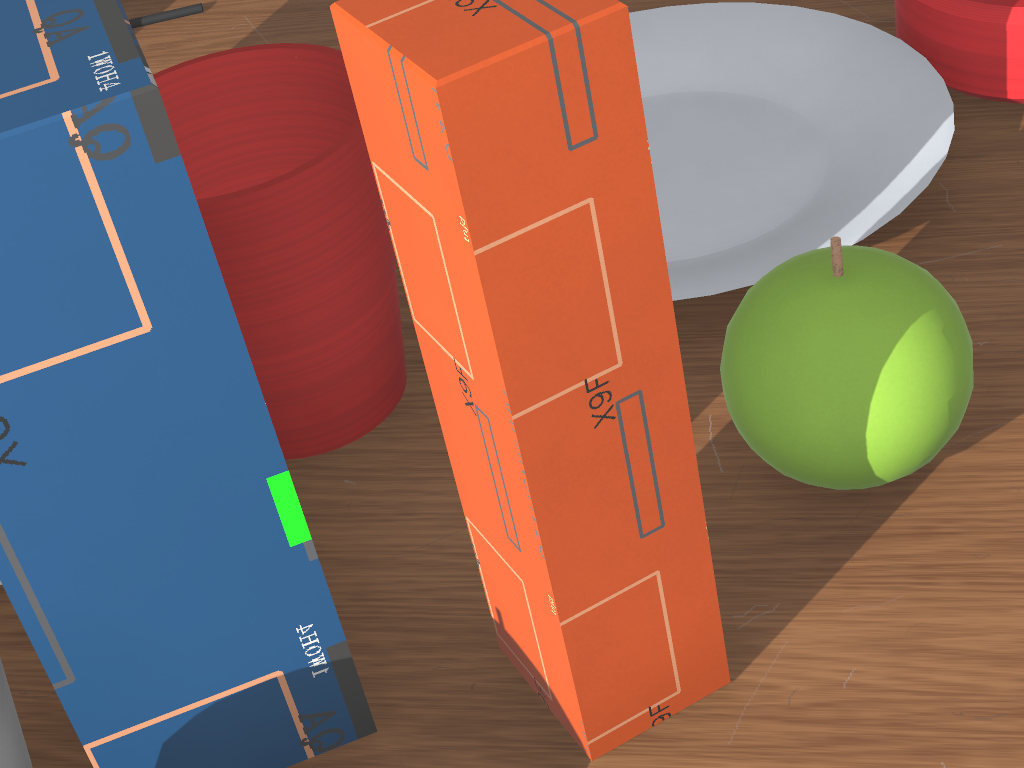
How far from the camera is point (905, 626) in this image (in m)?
0.409

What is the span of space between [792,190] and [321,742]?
0.245 metres

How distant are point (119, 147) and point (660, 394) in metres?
0.115

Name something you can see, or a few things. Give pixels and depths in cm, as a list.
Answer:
- box [548, 340]: 32.7 cm

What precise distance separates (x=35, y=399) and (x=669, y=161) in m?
0.296

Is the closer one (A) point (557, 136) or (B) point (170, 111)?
(A) point (557, 136)

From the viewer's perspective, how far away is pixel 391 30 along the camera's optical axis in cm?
30.7

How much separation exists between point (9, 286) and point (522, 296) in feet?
0.305

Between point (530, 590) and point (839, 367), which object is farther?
point (839, 367)

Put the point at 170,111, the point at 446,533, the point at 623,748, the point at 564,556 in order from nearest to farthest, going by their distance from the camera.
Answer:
the point at 564,556 < the point at 623,748 < the point at 446,533 < the point at 170,111

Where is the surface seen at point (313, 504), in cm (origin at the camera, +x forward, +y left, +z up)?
(48.2, 5.4, -3.3)

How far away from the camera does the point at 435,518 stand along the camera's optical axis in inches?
18.43

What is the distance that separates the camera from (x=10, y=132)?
11.95 inches

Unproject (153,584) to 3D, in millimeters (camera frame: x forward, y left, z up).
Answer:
(366, 75, -42)

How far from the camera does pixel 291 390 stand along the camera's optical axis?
0.480 metres

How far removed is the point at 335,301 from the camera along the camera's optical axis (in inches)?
18.37

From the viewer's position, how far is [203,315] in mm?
335

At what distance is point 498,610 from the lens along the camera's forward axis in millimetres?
410
